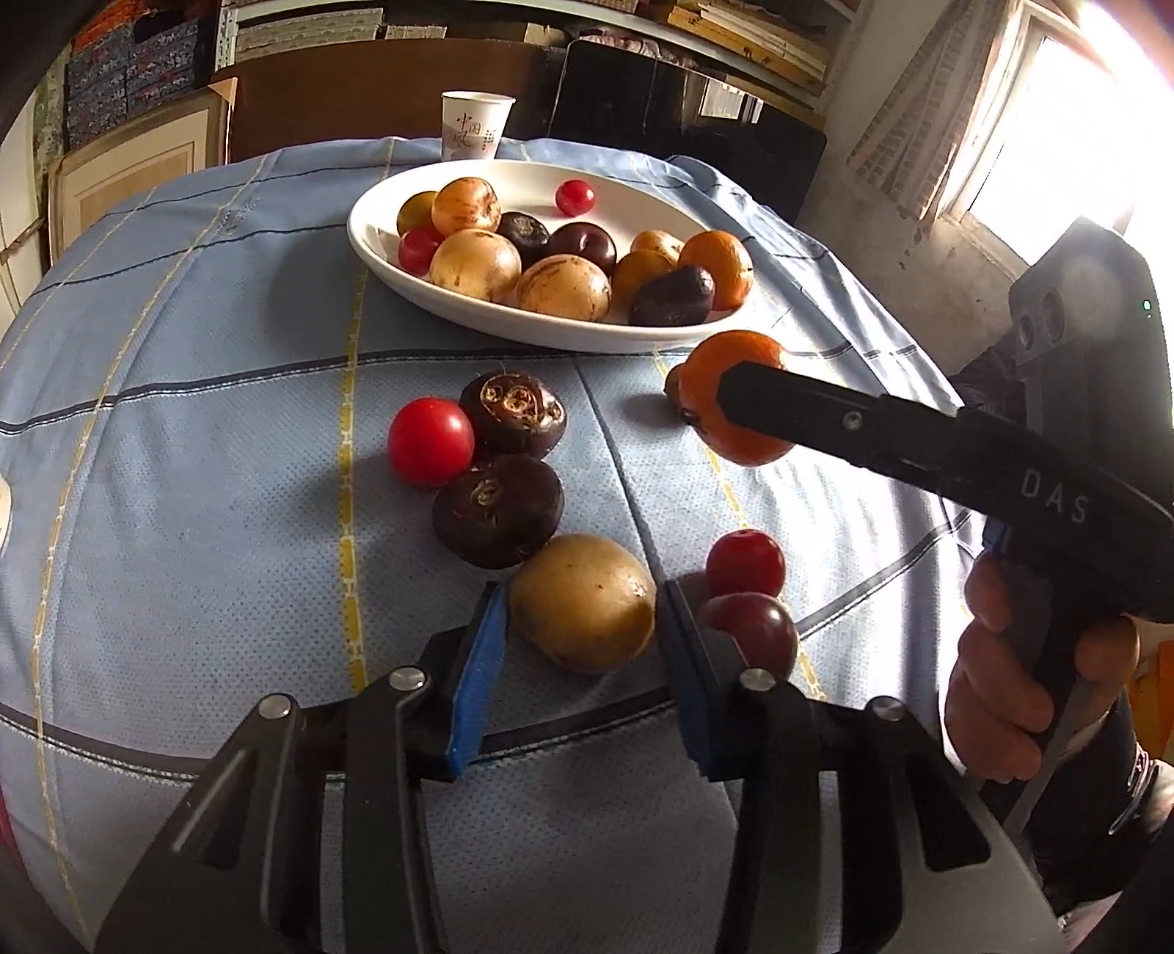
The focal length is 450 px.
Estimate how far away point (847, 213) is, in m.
1.184
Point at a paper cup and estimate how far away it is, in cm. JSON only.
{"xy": [470, 117], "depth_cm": 30.9}
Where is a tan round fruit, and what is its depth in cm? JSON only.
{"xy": [580, 597], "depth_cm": 12.0}
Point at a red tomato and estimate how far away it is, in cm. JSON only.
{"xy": [430, 435], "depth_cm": 13.8}
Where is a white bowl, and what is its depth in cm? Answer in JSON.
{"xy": [523, 187], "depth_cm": 31.3}
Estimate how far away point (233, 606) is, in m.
0.113
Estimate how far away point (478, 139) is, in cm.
33.3
